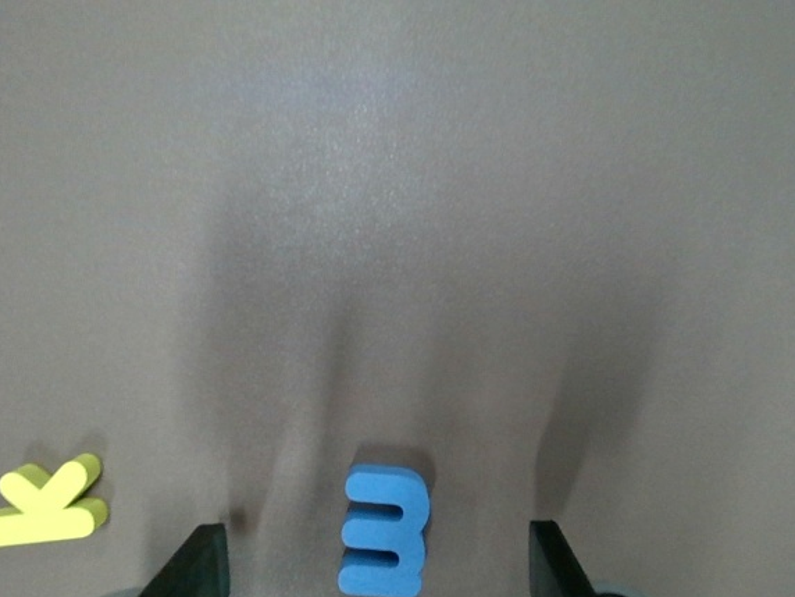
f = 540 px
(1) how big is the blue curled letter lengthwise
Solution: ~3.7 centimeters
